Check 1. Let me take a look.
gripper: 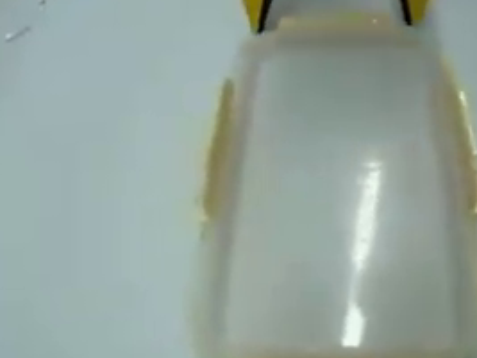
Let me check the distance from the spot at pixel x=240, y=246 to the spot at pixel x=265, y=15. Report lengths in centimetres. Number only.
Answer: 13.4
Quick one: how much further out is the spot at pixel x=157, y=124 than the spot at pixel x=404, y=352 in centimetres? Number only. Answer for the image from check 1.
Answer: 9.3
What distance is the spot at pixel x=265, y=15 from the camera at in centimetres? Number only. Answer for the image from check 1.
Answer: 20.8
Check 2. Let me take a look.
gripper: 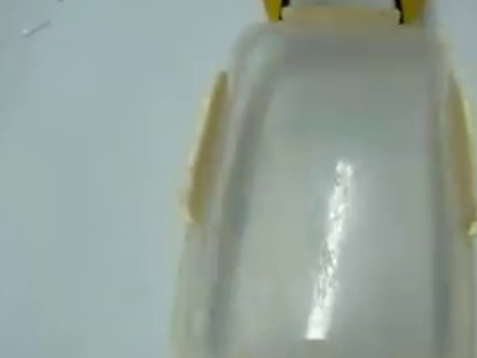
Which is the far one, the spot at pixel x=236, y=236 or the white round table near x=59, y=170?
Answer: white round table near x=59, y=170
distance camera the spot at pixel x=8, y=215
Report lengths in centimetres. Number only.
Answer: 24.6
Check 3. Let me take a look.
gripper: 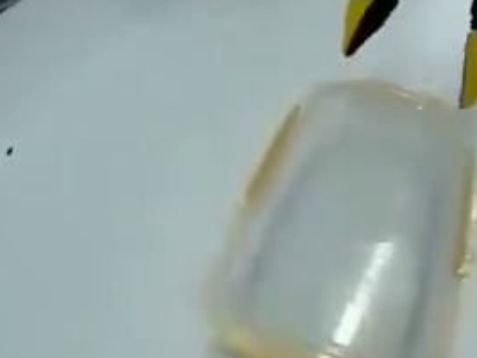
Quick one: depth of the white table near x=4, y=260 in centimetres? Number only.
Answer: 26.9
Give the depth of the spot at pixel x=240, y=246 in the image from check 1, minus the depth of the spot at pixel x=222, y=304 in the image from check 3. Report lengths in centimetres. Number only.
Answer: -6.6
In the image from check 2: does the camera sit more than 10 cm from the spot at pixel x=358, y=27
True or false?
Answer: True
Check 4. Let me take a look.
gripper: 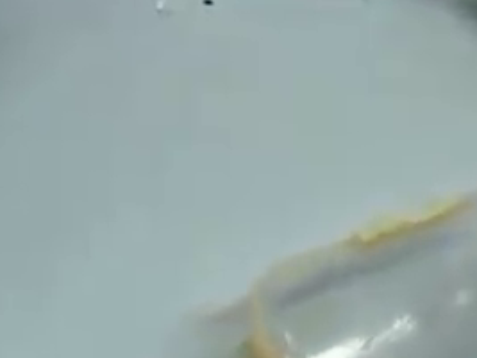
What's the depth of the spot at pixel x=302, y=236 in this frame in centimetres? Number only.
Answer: 23.6
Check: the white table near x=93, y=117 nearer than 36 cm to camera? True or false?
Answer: True
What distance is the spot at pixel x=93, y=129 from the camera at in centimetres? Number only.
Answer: 26.0
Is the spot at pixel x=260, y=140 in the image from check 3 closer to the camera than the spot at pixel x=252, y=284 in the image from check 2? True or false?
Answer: False
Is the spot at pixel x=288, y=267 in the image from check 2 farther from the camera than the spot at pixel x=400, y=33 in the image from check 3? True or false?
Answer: False
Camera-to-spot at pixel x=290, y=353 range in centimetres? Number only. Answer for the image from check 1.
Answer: 12.8
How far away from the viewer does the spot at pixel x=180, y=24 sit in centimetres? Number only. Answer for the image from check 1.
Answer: 25.8
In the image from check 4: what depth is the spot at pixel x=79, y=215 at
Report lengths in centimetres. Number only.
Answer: 22.3
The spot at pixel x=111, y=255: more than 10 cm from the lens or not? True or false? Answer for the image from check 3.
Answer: True
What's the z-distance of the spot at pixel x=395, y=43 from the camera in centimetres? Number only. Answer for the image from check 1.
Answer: 19.2
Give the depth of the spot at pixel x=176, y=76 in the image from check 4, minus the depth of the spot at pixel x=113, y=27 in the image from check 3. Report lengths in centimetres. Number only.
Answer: -21.4
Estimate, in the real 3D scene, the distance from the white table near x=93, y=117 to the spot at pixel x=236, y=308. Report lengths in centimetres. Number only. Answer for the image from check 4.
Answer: 17.1
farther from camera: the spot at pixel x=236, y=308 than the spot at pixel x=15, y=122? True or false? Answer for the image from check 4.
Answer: False
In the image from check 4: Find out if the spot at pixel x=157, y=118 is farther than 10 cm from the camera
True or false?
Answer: True
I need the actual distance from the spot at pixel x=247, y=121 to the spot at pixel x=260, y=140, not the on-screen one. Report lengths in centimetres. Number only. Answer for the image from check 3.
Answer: 2.8
